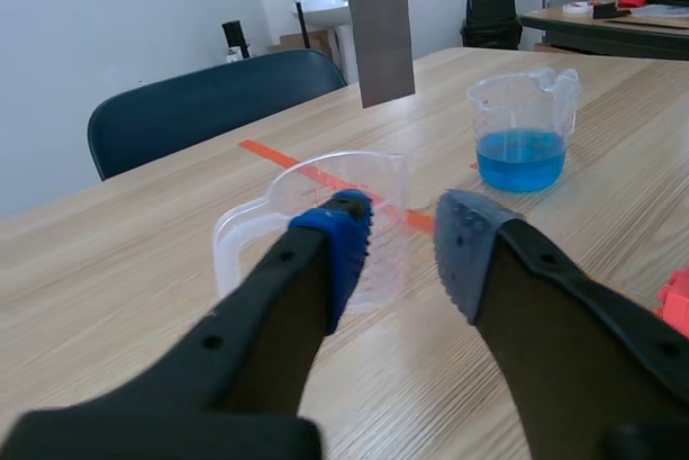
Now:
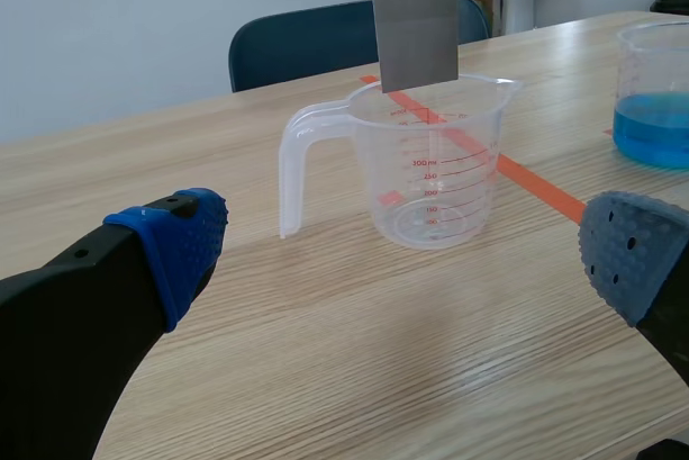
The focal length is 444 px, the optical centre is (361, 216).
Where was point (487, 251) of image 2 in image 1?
[415, 298]
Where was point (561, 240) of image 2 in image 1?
hidden
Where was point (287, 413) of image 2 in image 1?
out of view
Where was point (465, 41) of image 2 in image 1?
[326, 91]
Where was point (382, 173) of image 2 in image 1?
hidden
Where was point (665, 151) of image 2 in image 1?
[521, 179]
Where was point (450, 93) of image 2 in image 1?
[354, 170]
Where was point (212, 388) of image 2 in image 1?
out of view
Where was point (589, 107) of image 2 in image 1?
[451, 145]
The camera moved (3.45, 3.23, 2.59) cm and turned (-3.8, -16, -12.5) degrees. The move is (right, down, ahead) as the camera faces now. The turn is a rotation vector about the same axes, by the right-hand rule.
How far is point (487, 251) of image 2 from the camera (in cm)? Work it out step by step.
Match in image 1: (415, 298)
Lens distortion: small
Corrected for the turn = (415, 298) rotated by (3.8, 16, 12.5) degrees = (529, 297)
Parallax in y = 297 - 251 = 46 px
Pixels from centre = 297 - 216 = 81 px
Depth = (focal length * move down - pixels from centre * move ahead) / parallax = (444 * 3.23 - 81 * 2.59) / 46 = (1434.12 - 209.79) / 46 = 1224.33 / 46 = 26.6 cm
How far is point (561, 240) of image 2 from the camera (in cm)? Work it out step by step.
Match in image 1: hidden, so can't triangulate
Depth ~ 26.5 cm
